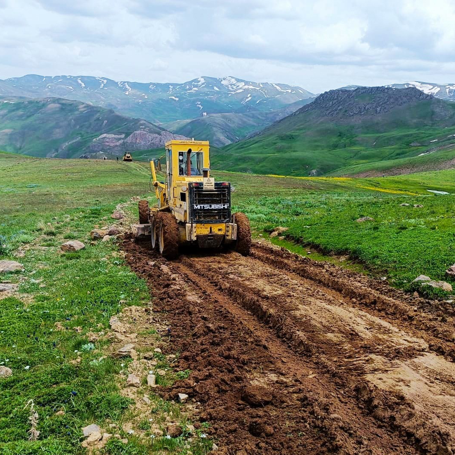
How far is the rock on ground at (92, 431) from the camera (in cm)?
593.8
